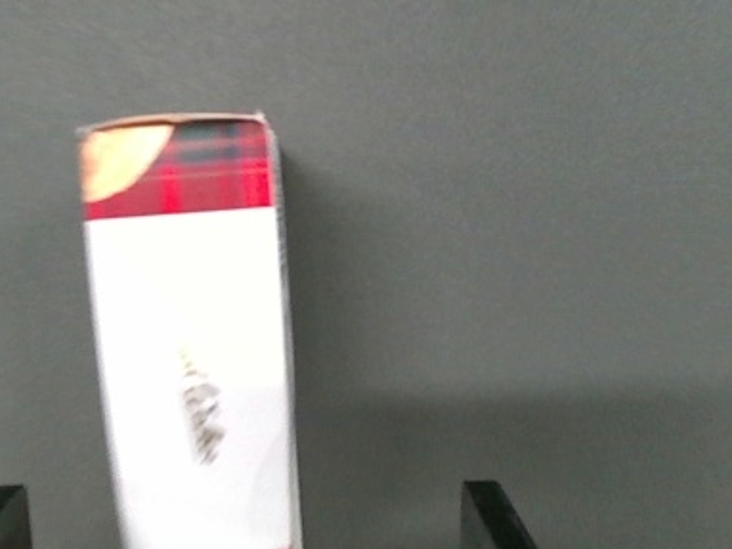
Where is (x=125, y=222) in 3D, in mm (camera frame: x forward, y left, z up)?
(143, 48, 10)

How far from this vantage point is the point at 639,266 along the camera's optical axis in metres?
0.242

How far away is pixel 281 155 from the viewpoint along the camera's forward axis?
0.758 ft

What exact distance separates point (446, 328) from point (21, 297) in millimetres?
137

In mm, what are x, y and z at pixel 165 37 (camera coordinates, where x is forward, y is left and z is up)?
(225, 63, 74)

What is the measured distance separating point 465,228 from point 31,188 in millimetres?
139

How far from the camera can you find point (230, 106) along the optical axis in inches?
8.99

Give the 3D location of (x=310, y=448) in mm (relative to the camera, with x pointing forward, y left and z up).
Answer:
(241, 18, -56)

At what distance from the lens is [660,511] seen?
250 millimetres

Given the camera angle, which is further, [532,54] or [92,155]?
[532,54]

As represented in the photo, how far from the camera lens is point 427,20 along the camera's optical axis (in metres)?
0.230

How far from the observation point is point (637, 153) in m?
0.238

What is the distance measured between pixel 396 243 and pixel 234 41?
0.081 m

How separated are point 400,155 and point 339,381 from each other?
0.074 m

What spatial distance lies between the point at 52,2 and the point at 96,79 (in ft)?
0.091

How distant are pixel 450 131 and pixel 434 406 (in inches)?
3.44

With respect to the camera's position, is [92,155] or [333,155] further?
[333,155]

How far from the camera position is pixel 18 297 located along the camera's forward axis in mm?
230

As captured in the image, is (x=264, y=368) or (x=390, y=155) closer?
(x=264, y=368)

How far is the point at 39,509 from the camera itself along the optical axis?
23.8 centimetres

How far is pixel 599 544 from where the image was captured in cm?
25.0
